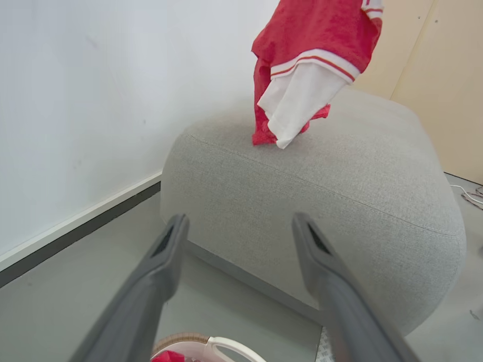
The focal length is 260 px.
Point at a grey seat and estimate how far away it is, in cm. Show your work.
Pixel: (318, 173)
Endpoints: (195, 124), (460, 270)
Size in pixels = √((460 - 195)² + (270 - 124)²) = 303 px
Physical size ≈ 50.5 cm
Distance from the camera = focal length × physical size / size in pixels = 260 × 50.5 / 303 = 43.3 cm
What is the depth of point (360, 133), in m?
0.529
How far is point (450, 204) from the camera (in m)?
0.410
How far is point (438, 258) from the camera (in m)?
0.362
